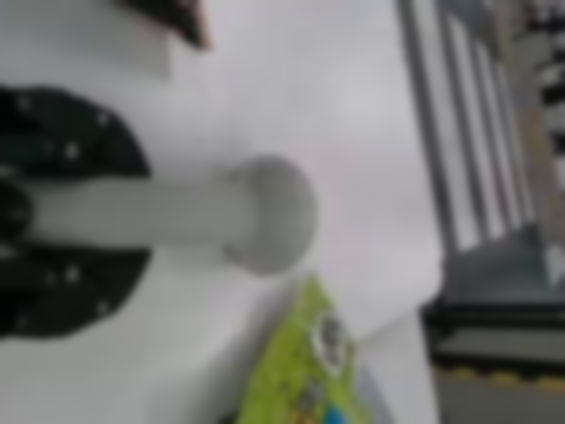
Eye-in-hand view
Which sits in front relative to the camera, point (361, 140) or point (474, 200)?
point (361, 140)

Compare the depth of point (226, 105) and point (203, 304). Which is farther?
point (226, 105)

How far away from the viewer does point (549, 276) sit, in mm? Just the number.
5557

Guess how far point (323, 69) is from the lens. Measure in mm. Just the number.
385

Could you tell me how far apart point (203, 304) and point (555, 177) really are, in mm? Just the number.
7630

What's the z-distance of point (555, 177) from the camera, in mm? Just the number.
6361

